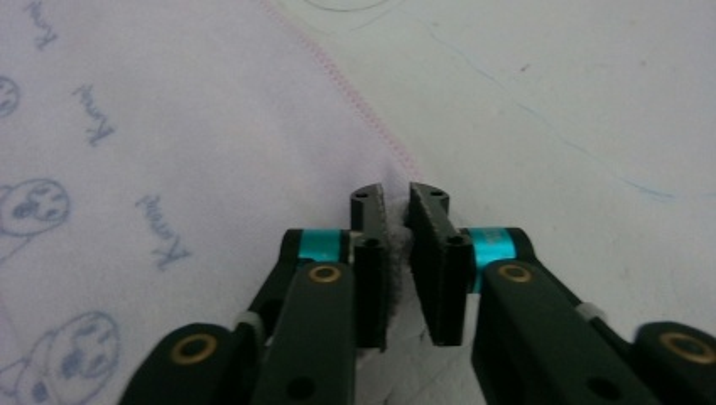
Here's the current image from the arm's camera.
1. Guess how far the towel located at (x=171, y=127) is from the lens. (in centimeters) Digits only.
12.0
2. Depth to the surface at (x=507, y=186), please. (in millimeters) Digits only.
114
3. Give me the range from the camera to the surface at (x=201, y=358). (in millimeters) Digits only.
53
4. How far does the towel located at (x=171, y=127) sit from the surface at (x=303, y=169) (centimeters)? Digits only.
4.9
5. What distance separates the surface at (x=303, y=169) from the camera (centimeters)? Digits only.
10.8
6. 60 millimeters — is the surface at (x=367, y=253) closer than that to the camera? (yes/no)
No
